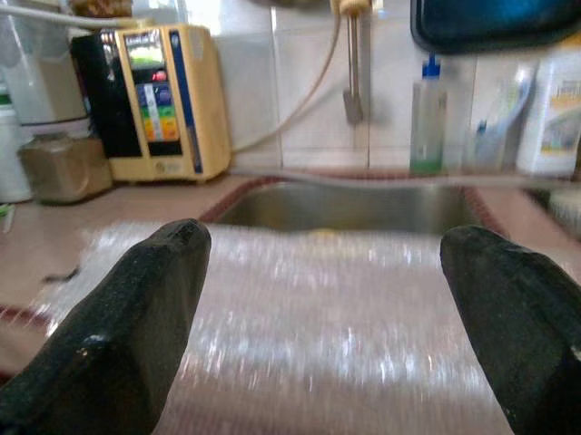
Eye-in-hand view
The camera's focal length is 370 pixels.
> So how far away from us is pixel x=428, y=386 in this picture?
a: 9.1 inches b: 5.5 inches
a
> checking depth order, pixel x=175, y=275 or pixel x=142, y=54 nearer the camera?
a: pixel x=175, y=275 b: pixel x=142, y=54
a
> Distance of pixel x=429, y=157 from the lens?
a: 51.7 inches b: 26.6 inches
b
> How far back from the lens is pixel x=553, y=136?
a: 13.8 inches b: 23.4 inches c: 39.8 inches
b
> Estimate the true distance between pixel x=188, y=139 and pixel x=428, y=386.
a: 11.5 inches b: 22.4 inches
b
